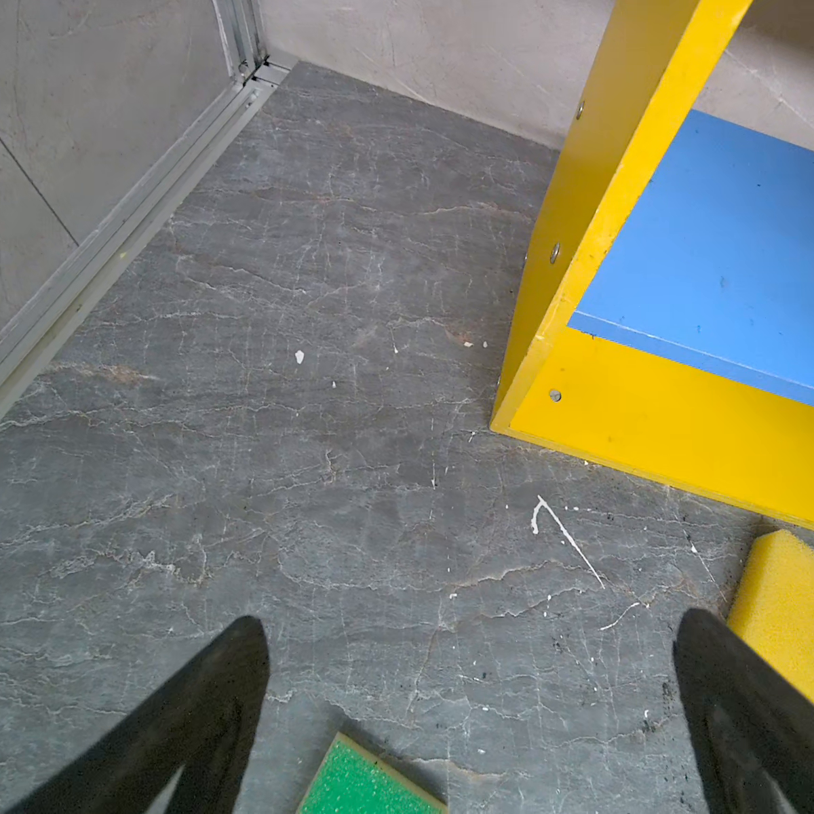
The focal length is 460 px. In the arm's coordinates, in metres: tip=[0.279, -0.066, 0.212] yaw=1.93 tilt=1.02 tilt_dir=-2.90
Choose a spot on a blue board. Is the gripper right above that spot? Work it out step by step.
Blue board: pixel (747, 283)
Spot straight below the gripper: (407, 670)
Offset right in the image ≈ 0.163 m
Offset up in the image ≈ 0.165 m
Image right, in the arm's axes = (cos(yaw), sin(yaw)) = (cos(1.93), sin(1.93)) = (-0.352, 0.936)
Image up, in the arm's axes = (-sin(yaw), cos(yaw)) = (-0.936, -0.352)
Move = offset right · image right + offset up · image up = 0.163 · (-0.352, 0.936) + 0.165 · (-0.936, -0.352) = (-0.212, 0.094) m
Goal = tip + move = (0.279, -0.066) + (-0.212, 0.094) = (0.067, 0.028) m
Length of the move = √((-0.212)² + 0.094²) = 0.232 m
Lined up (within 0.02 m)? 0.232 ≥ 0.02, so no
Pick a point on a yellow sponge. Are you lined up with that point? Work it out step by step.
Yellow sponge: pixel (797, 614)
Spot straight below the gripper: (407, 670)
Offset right in the image ≈ 0.247 m
Offset up in the image ≈ 0.026 m
Image right, in the arm's axes = (cos(yaw), sin(yaw)) = (cos(1.93), sin(1.93)) = (-0.352, 0.936)
Image up, in the arm's axes = (-sin(yaw), cos(yaw)) = (-0.936, -0.352)
Move = offset right · image right + offset up · image up = 0.247 · (-0.352, 0.936) + 0.026 · (-0.936, -0.352) = (-0.111, 0.222) m
Goal = tip + move = (0.279, -0.066) + (-0.111, 0.222) = (0.168, 0.156) m
Length of the move = √((-0.111)² + 0.222²) = 0.248 m
Lined up (within 0.02 m)? 0.248 ≥ 0.02, so no
